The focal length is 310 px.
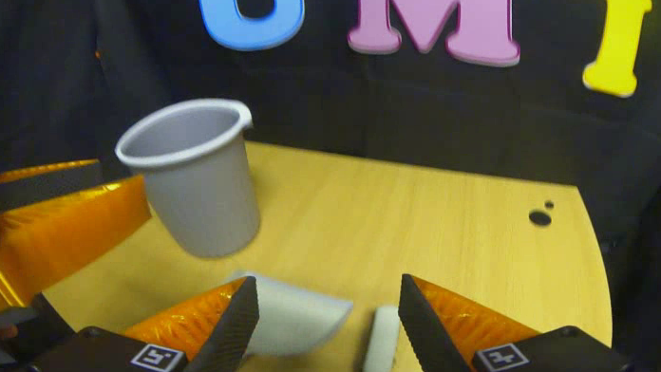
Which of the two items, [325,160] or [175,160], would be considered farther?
[325,160]

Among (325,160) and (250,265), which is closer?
(250,265)

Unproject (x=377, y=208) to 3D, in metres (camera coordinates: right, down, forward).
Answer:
(0.062, 0.034, 0.398)

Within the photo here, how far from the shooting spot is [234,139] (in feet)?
0.947

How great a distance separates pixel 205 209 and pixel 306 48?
0.330 meters

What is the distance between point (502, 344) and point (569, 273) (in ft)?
1.006

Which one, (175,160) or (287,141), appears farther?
(287,141)

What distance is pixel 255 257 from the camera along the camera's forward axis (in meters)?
0.333

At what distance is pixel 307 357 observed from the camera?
234mm

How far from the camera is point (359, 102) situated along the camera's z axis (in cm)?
46.1

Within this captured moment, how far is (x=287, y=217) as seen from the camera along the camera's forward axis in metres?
0.386

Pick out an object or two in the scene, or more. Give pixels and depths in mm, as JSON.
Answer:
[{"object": "slim small broom", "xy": [375, 366], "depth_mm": 206}]

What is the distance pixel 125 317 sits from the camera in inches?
9.65

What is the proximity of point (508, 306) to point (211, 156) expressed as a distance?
1.141ft

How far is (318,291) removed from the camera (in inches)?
11.60

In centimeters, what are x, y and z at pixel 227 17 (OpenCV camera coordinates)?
(-19.5, -35.5, 46.4)

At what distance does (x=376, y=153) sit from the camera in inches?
19.57

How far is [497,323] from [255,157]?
47.0 cm
